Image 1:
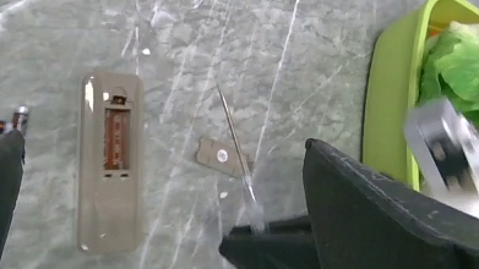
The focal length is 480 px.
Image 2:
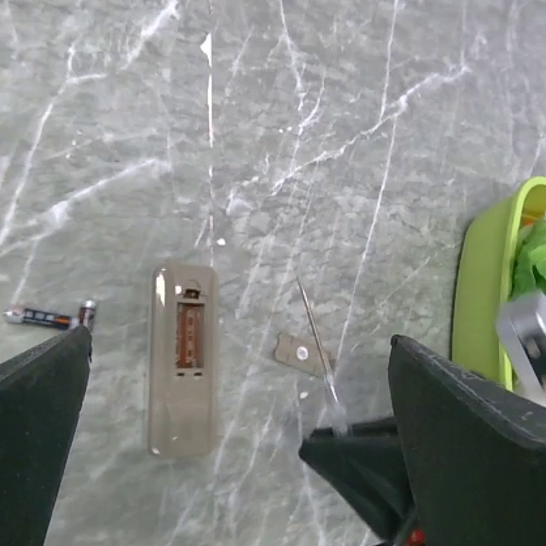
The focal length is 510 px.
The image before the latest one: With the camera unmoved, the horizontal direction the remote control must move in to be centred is right.
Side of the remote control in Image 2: left.
